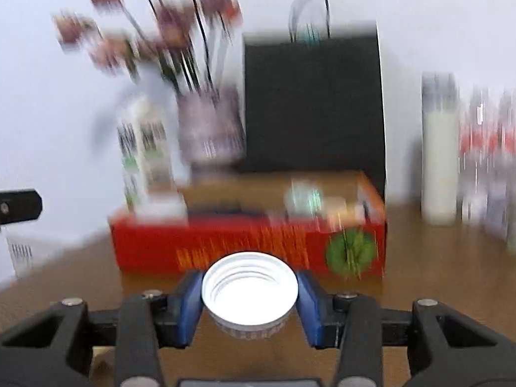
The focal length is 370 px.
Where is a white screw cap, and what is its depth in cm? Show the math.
Location: (250, 291)
Edge pixels: (250, 251), (250, 336)
Apparent size = 336 − 251 = 85 px
True size ≈ 3.0 cm
Distance = focal length × true size ÷ apparent size = 370 × 3.0 ÷ 85 = 13.1 cm
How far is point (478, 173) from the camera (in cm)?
60.9
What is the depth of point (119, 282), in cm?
41.8
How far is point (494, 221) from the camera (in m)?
0.48
